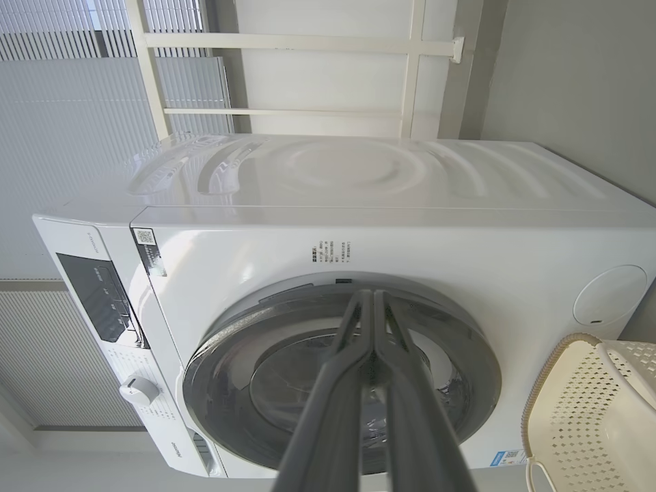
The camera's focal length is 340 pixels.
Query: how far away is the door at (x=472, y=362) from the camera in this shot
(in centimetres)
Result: 41.7 cm.
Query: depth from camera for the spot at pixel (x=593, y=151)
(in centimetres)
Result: 52.3 cm.
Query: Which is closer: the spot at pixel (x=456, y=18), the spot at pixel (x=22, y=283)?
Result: The spot at pixel (x=456, y=18).
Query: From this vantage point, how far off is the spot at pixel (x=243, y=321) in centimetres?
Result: 40.2 cm.
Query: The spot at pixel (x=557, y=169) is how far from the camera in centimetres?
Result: 51.3 cm.
